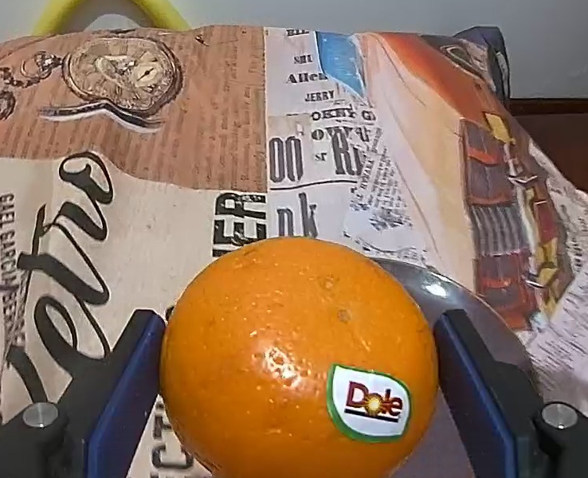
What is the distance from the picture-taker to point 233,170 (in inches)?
16.80

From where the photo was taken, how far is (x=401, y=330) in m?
0.102

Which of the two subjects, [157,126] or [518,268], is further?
[157,126]

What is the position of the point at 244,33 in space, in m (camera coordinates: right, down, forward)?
(-0.063, -0.253, 0.567)

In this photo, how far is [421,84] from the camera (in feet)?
1.664

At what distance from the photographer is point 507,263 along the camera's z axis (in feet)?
1.252

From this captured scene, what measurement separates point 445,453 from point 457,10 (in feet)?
4.845

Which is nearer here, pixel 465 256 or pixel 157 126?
pixel 465 256

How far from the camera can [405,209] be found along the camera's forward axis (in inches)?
15.99

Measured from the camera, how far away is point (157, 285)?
33.0 centimetres

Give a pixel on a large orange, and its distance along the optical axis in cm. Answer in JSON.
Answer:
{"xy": [286, 355], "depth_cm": 9.1}

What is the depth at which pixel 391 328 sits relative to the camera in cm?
10.1

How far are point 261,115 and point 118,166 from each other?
6.34 inches

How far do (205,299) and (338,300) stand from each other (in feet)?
0.091

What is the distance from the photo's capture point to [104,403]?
8.2 centimetres

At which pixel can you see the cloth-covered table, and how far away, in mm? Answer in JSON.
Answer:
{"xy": [47, 252], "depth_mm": 299}

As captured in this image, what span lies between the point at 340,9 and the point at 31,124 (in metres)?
1.114

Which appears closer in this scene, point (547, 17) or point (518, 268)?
point (518, 268)

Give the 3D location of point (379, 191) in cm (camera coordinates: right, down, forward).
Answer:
(7.5, -4.1, 42.2)
